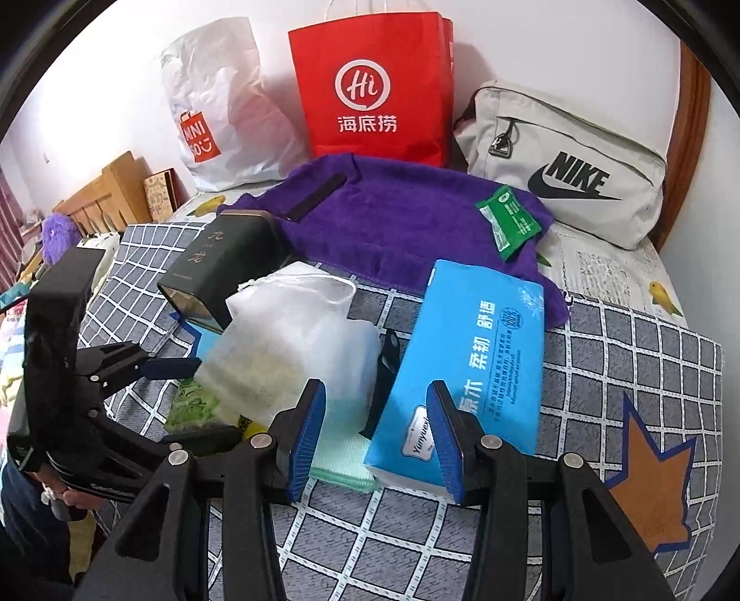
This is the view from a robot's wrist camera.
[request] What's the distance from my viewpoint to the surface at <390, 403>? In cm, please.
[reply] 14.7 centimetres
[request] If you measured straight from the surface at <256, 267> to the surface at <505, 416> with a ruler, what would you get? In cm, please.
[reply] 25.3 centimetres
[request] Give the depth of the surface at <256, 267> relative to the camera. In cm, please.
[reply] 26.8 centimetres
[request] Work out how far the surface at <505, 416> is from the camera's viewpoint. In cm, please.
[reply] 13.1 centimetres
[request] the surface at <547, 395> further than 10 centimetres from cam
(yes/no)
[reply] Yes
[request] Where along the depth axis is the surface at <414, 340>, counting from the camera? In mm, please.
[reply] 171 millimetres
